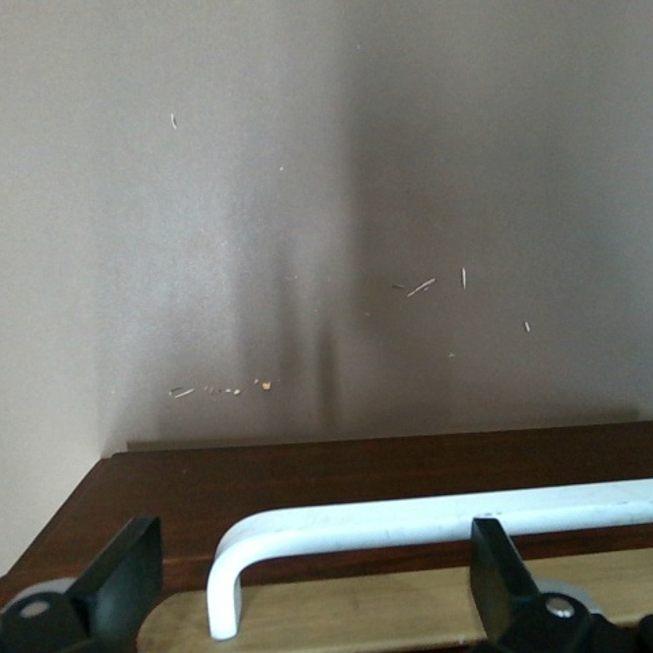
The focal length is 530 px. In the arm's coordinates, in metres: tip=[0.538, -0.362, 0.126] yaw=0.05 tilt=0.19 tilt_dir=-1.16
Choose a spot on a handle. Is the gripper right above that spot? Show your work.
Handle: pixel (374, 524)
Spot straight below the gripper: (316, 531)
Gap right in the image ~ 0.018 m
Gap up in the image ~ 0.010 m
Image right, in the arm's axes = (cos(yaw), sin(yaw)) = (cos(0.05), sin(0.05)) = (0.999, 0.050)
Image up, in the arm's axes = (-sin(yaw), cos(yaw)) = (-0.050, 0.999)
Move = gap right * image right + gap up * image up = 0.018 * (0.999, 0.050) + 0.010 * (-0.050, 0.999) = (0.017, 0.011) m
Target = tip + move = (0.538, -0.362) + (0.017, 0.011) = (0.555, -0.351) m
Distance to move = sqrt(0.017**2 + 0.011**2) = 0.02025 m
Lined up (within 0.02 m)? 0.02025 >= 0.02, so no
